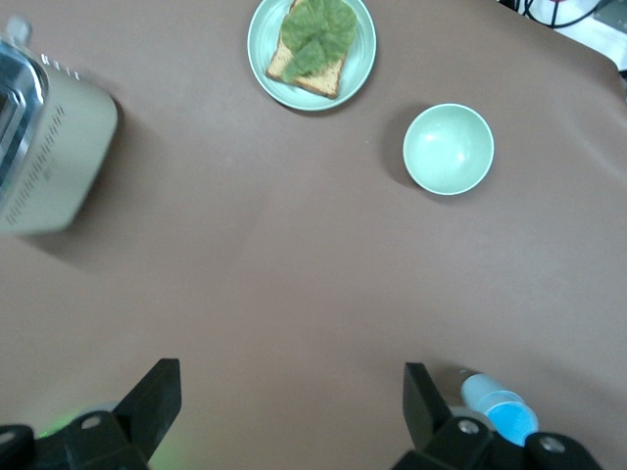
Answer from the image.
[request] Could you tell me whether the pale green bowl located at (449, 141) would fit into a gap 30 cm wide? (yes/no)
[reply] Yes.
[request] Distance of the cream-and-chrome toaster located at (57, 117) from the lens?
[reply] 48.0 cm.
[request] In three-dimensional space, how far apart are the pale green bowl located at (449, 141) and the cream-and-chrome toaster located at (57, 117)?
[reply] 55.5 cm.
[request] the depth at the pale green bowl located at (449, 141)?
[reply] 60.1 cm.
